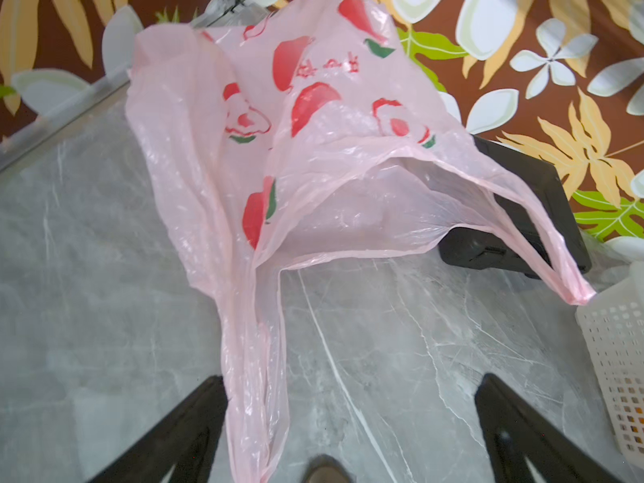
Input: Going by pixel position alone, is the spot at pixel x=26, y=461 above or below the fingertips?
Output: below
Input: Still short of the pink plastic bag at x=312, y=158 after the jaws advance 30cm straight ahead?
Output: no
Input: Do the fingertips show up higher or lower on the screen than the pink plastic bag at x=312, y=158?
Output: lower
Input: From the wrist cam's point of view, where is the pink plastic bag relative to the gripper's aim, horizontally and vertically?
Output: left by 2.7cm, then up by 4.7cm
